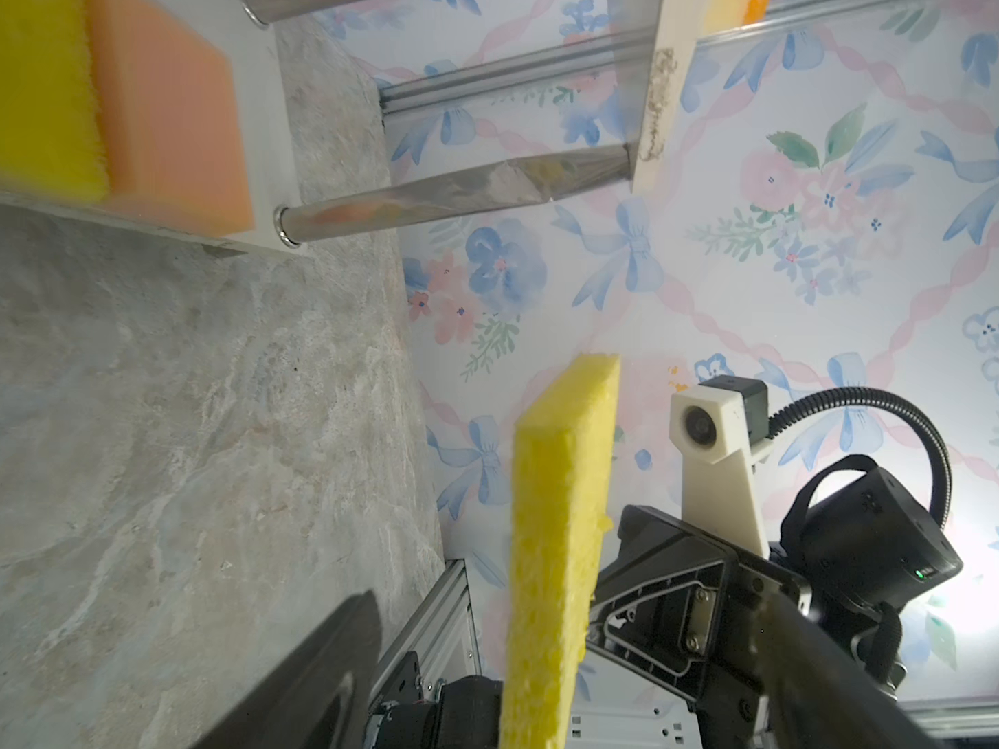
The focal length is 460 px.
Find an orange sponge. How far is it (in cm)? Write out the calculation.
Location: (171, 132)
Opposite edges: (100, 106), (234, 97)
Apparent size = √((234 - 100)² + (106 - 97)²) = 134 px
Actual size ≈ 7.4 cm
Distance = focal length · actual size / apparent size = 460 · 7.4 / 134 = 25.4 cm
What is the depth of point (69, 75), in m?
0.202
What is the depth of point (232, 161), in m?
0.274
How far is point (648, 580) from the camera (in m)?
0.209
